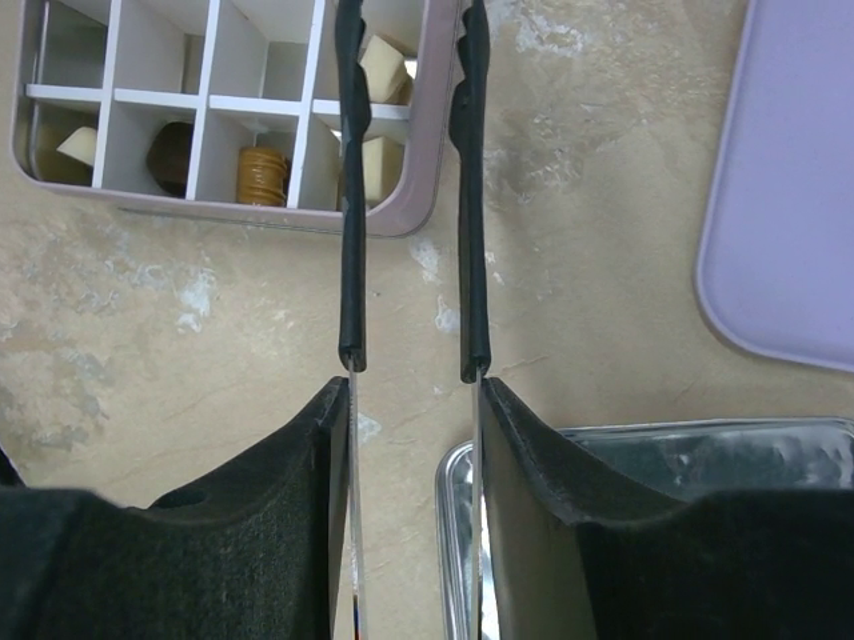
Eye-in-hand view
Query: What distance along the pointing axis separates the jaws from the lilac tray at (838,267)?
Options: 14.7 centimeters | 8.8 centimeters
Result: 8.8 centimeters
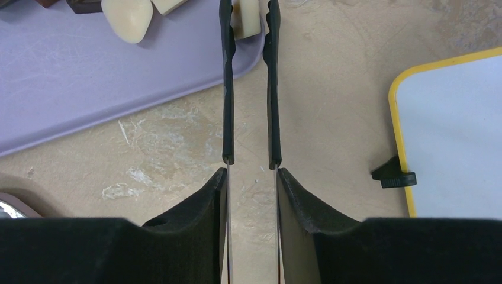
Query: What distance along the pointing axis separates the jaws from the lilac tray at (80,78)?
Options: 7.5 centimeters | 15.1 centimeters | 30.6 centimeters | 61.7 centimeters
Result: 7.5 centimeters
